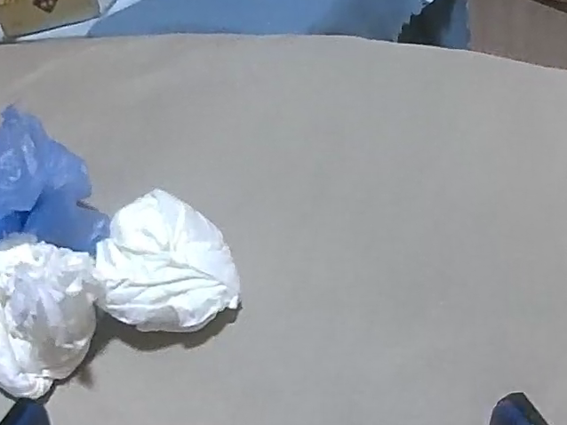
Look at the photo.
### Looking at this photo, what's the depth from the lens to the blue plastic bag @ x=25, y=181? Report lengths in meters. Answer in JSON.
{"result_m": 0.186}

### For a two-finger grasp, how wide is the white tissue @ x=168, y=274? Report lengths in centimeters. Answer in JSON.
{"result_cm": 5.0}

